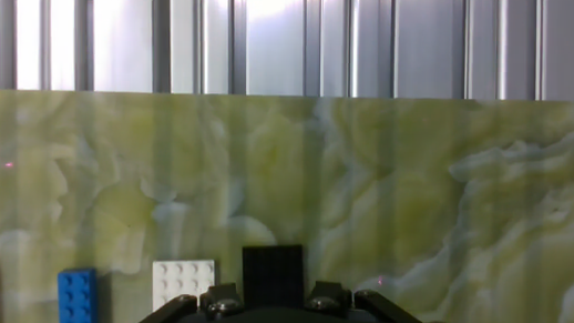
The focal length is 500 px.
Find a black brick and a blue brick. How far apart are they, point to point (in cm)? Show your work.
Black brick: pixel (273, 268), depth ~ 26.3 cm
Blue brick: pixel (77, 311), depth ~ 25.7 cm
Difference across the image ~ 10.2 cm
Depth difference = 26.3 - 25.7 = 0.6 cm
Total distance = sqrt(difference across the image**2 + depth difference**2) = sqrt(10.2**2 + 0.6**2) = 10.2 cm
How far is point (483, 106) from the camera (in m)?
0.270
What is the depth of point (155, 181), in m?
0.266
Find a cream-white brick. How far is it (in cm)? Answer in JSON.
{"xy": [184, 285], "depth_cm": 26.5}
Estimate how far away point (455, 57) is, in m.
0.271
